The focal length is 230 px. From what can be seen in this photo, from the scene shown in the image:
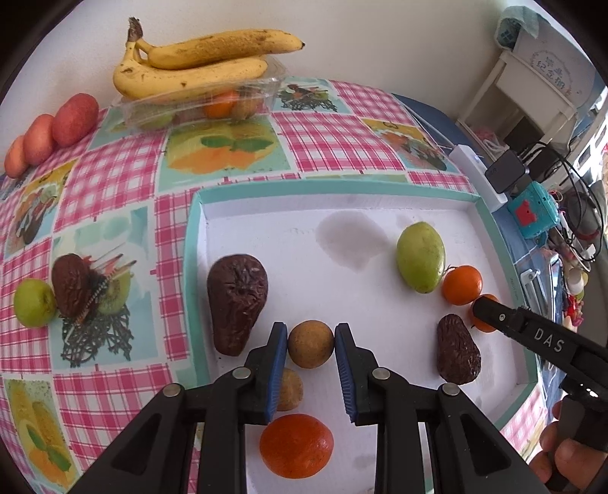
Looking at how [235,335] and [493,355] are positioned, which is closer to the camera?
[235,335]

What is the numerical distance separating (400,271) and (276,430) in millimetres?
133

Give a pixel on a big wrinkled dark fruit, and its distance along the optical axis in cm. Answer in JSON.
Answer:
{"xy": [236, 302], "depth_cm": 11.2}

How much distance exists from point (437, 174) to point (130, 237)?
0.323 m

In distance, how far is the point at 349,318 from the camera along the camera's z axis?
0.150m

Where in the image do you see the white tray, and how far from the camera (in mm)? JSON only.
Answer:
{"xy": [266, 213], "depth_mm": 166}

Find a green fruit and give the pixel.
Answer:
(33, 308)

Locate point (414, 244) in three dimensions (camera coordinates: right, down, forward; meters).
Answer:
(0.074, -0.016, 0.150)

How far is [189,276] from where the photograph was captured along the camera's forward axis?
0.368 feet

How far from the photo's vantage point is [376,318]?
15.4 cm

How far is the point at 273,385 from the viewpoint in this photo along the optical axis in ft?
0.247

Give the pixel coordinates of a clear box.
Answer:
(201, 105)

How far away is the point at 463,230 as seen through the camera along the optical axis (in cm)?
21.6

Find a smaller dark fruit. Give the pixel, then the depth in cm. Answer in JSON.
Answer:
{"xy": [457, 350], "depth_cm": 13.1}

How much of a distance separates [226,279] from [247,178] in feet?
0.327

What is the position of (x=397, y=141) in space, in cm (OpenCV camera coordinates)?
(11.6, -16.3, 25.4)

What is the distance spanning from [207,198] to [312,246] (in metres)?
0.080

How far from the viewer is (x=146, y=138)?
0.179 metres

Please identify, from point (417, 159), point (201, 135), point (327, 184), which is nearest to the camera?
point (327, 184)

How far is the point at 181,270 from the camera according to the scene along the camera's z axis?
14.1cm

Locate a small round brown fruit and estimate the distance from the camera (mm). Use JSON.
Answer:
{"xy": [311, 344], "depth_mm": 114}

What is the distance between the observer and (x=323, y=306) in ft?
0.491

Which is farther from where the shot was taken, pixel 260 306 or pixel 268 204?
pixel 268 204
